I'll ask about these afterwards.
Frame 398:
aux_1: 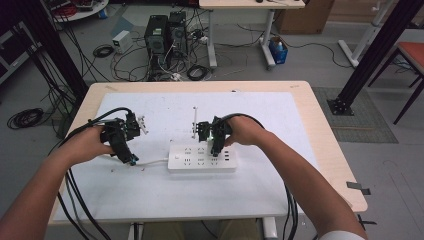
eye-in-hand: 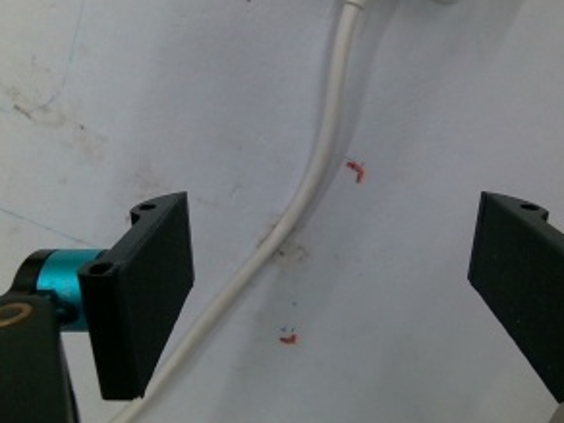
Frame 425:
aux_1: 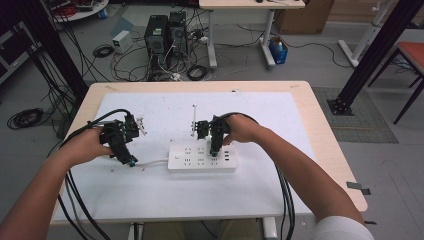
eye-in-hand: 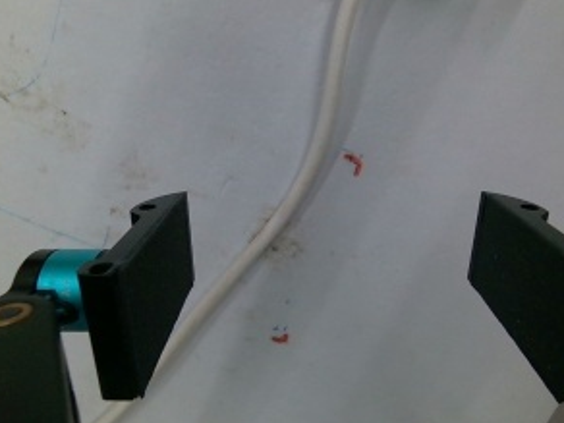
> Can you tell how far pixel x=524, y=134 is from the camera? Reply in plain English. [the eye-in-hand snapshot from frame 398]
The depth is 188 mm.
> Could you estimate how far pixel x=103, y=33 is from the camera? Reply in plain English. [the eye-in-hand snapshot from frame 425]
Pixel x=103, y=33 sits about 195 mm away.
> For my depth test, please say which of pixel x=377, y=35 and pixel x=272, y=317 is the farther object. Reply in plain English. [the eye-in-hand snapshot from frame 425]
Farther: pixel x=272, y=317
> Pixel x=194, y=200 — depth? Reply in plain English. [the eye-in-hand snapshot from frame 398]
Roughly 218 mm from the viewpoint.
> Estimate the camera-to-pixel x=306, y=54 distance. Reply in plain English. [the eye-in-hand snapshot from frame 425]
The camera is 186 mm from pixel x=306, y=54.
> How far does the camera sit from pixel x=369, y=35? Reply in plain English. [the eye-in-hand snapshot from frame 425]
That's 181 mm.
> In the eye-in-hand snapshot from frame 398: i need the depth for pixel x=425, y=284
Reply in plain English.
210 mm or so.
